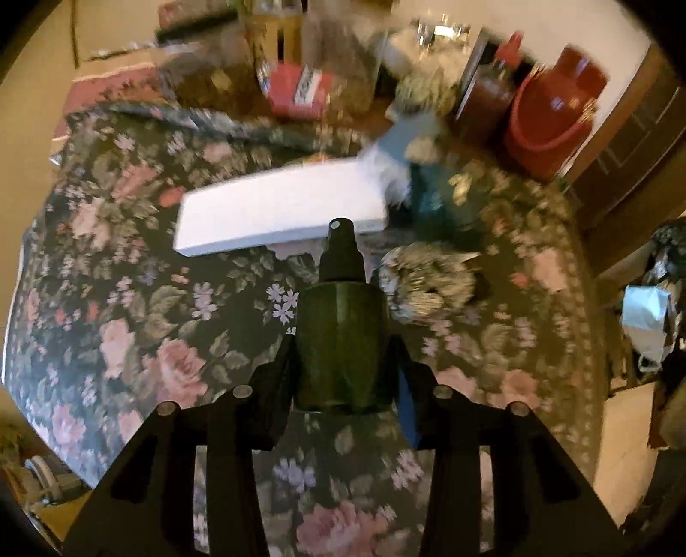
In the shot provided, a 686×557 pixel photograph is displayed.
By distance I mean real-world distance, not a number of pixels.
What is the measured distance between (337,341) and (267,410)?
0.114 ft

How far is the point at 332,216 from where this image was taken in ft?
0.497

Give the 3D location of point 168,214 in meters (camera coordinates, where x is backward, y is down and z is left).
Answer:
(-0.190, -0.054, 0.153)

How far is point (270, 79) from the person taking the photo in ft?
0.650

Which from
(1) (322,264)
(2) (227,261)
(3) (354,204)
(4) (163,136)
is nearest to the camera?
(1) (322,264)

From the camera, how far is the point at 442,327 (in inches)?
6.89

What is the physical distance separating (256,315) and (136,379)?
0.359 ft

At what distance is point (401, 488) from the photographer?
128 millimetres

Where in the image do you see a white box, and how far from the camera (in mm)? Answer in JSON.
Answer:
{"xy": [279, 214], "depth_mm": 155}

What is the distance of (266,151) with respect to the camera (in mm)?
224

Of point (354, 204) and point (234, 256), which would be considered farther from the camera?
point (234, 256)

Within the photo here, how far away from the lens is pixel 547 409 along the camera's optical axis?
5.98 inches

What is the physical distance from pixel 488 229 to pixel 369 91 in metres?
0.201

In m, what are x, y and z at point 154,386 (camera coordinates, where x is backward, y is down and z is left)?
(-0.137, 0.077, 0.131)

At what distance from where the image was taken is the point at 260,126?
0.202m

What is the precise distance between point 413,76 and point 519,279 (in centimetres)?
25.1

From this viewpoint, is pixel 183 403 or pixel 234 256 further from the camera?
pixel 234 256

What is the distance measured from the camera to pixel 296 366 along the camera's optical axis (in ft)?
0.319
